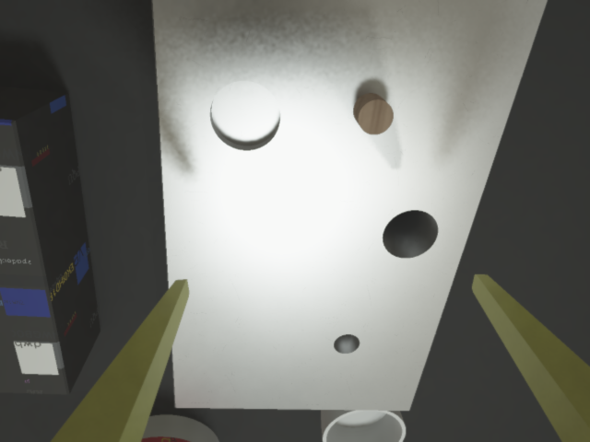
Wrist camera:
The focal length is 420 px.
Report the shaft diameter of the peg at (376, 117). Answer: about 1.1 centimeters
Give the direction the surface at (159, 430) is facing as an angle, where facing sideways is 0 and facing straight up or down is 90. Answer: about 0°
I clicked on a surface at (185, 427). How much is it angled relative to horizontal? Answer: about 90°
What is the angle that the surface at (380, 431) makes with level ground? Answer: about 85°
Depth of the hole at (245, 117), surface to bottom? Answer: about 0.6 centimeters
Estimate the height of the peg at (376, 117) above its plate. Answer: about 1.0 centimeters
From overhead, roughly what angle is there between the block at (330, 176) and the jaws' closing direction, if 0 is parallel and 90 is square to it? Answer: about 84°
